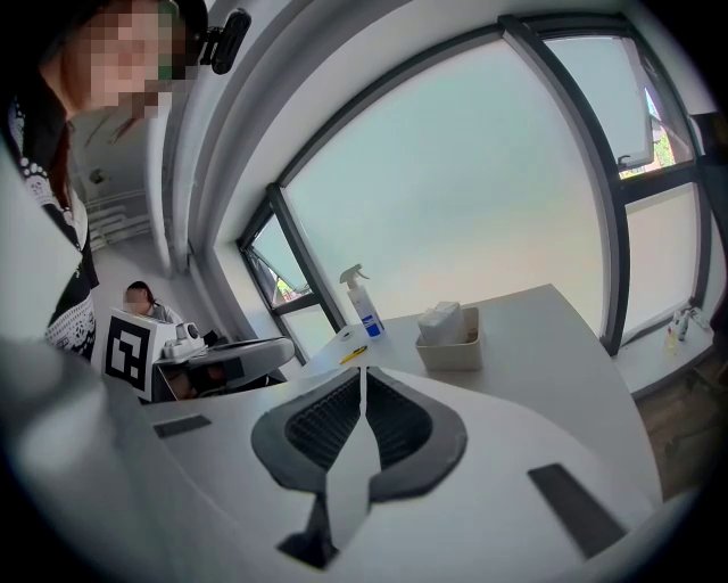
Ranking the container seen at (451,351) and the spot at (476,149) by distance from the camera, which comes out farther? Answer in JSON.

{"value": "spot at (476,149)"}

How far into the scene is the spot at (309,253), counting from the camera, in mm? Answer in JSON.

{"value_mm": 1159}

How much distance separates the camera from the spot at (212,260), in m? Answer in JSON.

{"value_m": 1.525}

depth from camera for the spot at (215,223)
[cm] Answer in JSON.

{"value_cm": 117.0}

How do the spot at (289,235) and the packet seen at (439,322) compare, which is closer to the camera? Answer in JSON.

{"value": "packet seen at (439,322)"}

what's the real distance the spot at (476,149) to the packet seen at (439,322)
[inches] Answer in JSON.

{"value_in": 29.9}

